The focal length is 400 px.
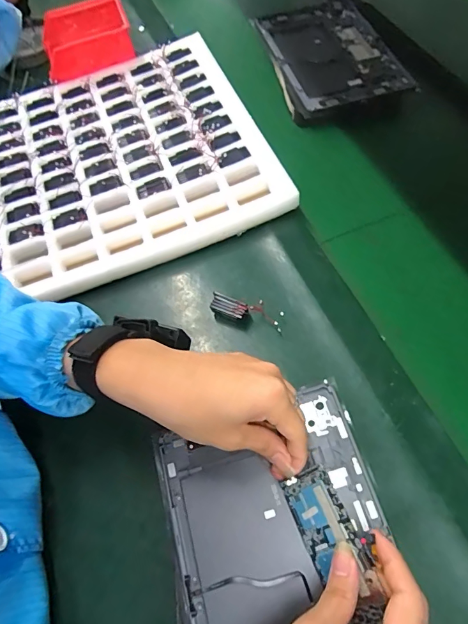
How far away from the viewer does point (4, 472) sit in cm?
31.6

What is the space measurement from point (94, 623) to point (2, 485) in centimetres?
13.3

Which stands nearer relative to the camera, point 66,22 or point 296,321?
point 296,321

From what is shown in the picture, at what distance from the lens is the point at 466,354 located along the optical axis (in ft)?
1.25

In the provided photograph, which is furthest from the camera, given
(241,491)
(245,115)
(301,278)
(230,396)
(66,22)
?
(66,22)

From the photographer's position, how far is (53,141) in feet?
1.83

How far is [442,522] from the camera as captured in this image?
311 millimetres

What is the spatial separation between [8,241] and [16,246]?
0.046 feet

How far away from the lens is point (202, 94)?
1.817ft

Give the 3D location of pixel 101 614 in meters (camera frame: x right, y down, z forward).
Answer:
(-0.106, 0.243, 0.317)

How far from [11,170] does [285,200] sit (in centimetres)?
35.8

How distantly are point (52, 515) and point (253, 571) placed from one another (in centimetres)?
18.4

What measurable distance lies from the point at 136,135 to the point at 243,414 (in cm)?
42.5

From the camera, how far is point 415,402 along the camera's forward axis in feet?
1.18

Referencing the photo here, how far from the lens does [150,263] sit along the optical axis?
1.525 feet

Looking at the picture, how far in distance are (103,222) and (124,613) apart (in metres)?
0.39

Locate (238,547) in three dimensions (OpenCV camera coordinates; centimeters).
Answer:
(0.4, 18.5, 30.8)

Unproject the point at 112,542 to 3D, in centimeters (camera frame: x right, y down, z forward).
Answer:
(-10.4, 19.9, 34.4)

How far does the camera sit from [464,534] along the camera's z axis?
1.000 ft

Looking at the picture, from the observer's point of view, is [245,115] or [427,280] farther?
[245,115]

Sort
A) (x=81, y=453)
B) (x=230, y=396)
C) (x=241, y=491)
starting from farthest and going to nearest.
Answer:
(x=81, y=453) > (x=241, y=491) > (x=230, y=396)

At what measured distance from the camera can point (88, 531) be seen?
348 millimetres

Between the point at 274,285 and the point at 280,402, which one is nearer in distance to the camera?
the point at 280,402
